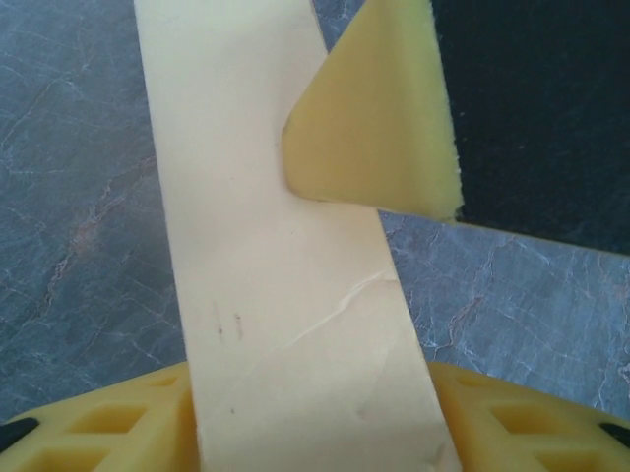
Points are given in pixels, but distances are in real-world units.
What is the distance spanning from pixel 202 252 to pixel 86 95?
0.552ft

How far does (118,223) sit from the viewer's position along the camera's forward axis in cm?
17.6

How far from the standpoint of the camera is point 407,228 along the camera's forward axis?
0.206 m

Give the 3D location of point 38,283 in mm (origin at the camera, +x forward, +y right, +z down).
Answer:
(160, -113, 20)

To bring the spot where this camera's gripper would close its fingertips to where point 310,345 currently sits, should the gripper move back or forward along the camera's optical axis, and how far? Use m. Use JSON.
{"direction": "back", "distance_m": 0.022}

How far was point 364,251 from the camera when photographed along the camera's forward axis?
7.9 cm

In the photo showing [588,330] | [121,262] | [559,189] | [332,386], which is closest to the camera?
[559,189]

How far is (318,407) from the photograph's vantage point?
0.225ft

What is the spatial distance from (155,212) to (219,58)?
109mm

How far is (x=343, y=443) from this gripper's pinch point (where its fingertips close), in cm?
2.7

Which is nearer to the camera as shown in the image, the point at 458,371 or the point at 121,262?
the point at 458,371

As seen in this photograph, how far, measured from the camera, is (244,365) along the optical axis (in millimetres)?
70

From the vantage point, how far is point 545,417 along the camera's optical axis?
0.225 ft

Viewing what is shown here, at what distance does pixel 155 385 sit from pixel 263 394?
0.080 ft

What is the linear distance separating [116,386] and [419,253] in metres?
0.160

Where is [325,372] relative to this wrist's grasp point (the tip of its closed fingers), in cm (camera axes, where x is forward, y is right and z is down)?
(-2.3, 0.2, -1.0)

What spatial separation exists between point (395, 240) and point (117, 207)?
136 millimetres

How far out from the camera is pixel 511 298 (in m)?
0.204

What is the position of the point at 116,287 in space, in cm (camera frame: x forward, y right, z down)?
(16.6, -8.3, 2.2)

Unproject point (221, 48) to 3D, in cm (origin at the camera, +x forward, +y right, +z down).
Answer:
(9.0, -2.1, -4.4)

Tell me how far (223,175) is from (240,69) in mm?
27

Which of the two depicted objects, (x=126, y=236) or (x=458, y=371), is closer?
(x=458, y=371)

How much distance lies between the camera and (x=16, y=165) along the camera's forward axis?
0.175 m

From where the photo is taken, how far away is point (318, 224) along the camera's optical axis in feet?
0.261

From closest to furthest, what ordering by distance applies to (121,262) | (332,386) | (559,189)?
(559,189)
(332,386)
(121,262)

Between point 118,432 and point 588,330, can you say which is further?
point 588,330

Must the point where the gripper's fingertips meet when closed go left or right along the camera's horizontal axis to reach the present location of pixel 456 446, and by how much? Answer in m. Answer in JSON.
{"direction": "right", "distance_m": 0.027}
